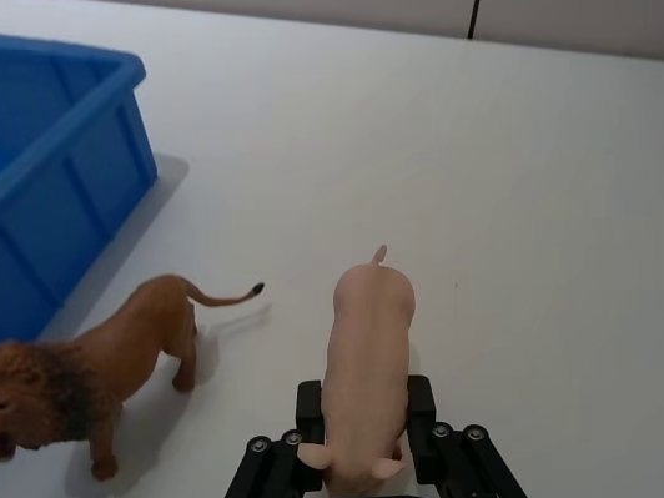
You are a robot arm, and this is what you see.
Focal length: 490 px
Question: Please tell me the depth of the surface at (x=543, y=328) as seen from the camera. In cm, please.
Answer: 23.2

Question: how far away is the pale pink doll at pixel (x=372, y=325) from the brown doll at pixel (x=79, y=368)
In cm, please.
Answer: 9.4

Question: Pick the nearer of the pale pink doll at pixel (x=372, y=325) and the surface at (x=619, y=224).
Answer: pale pink doll at pixel (x=372, y=325)

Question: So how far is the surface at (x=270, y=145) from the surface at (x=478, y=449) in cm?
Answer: 24.8

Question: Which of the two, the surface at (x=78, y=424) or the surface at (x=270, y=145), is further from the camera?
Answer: surface at (x=270, y=145)

